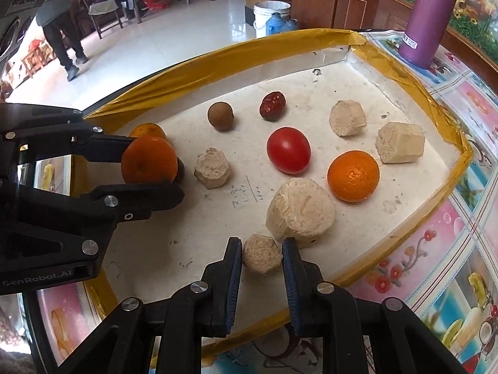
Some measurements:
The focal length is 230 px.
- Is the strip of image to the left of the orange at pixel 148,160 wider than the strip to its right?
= no
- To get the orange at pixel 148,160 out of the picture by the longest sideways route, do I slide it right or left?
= right
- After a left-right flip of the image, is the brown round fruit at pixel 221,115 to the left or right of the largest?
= right
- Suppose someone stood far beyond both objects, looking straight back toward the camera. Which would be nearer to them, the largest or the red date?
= the red date
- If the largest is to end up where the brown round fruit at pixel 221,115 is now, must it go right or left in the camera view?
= left
